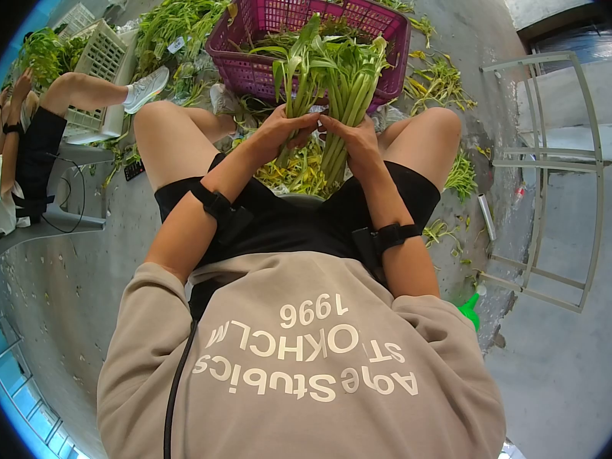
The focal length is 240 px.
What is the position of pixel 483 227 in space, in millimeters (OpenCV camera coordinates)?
(1060, -15, 1115)

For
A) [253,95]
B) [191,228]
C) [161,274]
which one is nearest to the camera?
[161,274]

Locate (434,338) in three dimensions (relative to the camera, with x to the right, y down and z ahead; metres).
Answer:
(0.163, 0.140, 0.245)

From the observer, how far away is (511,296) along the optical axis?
1.248 metres

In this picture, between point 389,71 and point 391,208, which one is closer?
point 391,208

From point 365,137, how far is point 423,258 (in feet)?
0.733

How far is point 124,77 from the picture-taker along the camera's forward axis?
0.733 m

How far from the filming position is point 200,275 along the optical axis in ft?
1.275

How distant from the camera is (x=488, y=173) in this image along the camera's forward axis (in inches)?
42.48

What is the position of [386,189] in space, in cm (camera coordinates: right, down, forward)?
(13.3, -6.7, 37.1)

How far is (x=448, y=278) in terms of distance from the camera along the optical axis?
112.6cm

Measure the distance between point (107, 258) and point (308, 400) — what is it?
1.277 metres

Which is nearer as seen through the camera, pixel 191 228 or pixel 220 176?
pixel 191 228

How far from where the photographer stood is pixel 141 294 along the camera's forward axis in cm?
24.3

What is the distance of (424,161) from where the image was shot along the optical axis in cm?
39.8

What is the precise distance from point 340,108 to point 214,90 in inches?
26.59

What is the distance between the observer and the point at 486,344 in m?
1.242

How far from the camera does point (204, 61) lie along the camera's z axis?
785 mm

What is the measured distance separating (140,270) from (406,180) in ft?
1.541

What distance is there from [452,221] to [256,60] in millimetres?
1160

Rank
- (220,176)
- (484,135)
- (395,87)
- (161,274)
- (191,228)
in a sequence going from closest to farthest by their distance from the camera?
(161,274) → (191,228) → (220,176) → (395,87) → (484,135)

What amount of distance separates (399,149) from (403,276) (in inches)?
10.26

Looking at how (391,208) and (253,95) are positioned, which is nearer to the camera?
(391,208)
